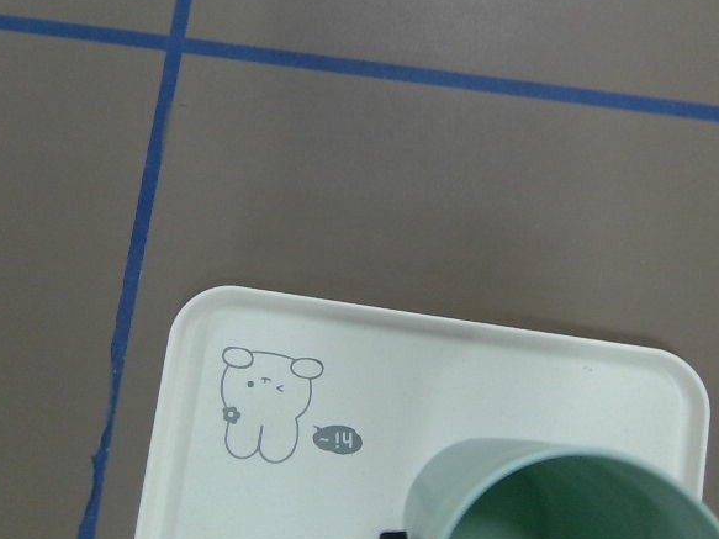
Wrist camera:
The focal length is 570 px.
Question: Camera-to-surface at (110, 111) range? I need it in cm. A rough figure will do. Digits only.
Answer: 35

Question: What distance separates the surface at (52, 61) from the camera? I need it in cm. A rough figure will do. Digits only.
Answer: 36

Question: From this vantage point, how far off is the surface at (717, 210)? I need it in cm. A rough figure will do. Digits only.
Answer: 34

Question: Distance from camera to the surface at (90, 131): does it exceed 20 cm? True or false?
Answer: True.

